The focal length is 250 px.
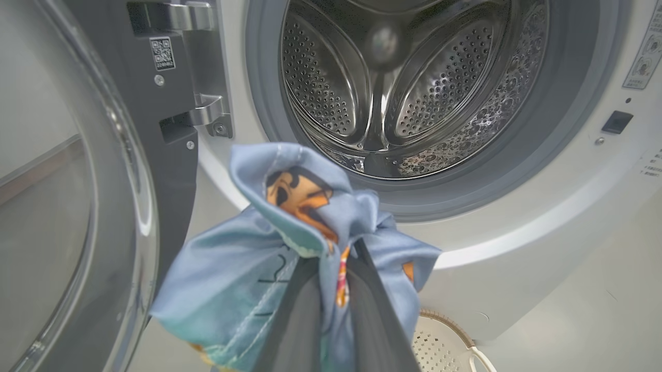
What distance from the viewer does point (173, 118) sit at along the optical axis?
0.187 metres

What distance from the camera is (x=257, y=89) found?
212 millimetres

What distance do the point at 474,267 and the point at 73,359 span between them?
1.184ft

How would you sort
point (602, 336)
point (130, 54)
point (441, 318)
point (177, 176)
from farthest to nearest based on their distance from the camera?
point (602, 336) → point (441, 318) → point (177, 176) → point (130, 54)

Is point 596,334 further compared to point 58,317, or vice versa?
point 596,334

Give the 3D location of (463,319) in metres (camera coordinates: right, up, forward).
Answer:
(0.196, -0.207, 0.364)

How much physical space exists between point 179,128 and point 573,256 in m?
0.420

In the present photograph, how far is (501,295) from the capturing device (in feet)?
1.071

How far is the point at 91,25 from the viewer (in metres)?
0.119

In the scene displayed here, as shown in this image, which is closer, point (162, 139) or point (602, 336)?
point (162, 139)

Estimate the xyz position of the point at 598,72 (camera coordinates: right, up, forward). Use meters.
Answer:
(0.220, 0.086, 0.196)

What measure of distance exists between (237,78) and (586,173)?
341 millimetres

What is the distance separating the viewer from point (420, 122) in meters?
0.505

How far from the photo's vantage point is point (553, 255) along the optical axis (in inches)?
11.06

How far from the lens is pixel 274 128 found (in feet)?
0.757

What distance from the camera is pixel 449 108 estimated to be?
485 mm

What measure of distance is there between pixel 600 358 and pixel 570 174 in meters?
0.474

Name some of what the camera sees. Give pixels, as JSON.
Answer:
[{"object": "clothes", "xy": [289, 207]}]
